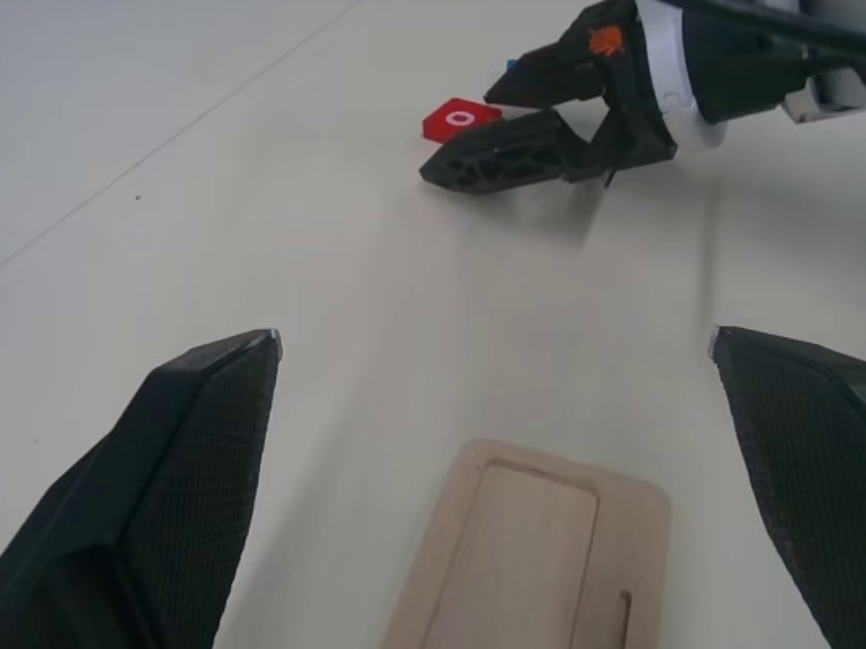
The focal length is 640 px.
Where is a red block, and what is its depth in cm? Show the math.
Pixel: (458, 115)
Opposite edges: (423, 131), (486, 105)
Apparent span = √((486 − 423)² + (131 − 105)²) = 68 px
Actual span ≈ 3.6 cm
Distance from the camera = focal length × actual span / apparent span = 640 × 3.6 / 68 = 33.9 cm
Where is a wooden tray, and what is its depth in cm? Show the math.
Pixel: (537, 572)
Opposite edges: (415, 557), (663, 580)
Apparent span = √((663 − 415)² + (580 − 557)²) = 249 px
Actual span ≈ 7.0 cm
Distance from the camera = focal length × actual span / apparent span = 640 × 7.0 / 249 = 18.0 cm
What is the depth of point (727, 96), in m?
0.236
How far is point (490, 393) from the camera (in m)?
0.232
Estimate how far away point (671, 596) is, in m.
0.174
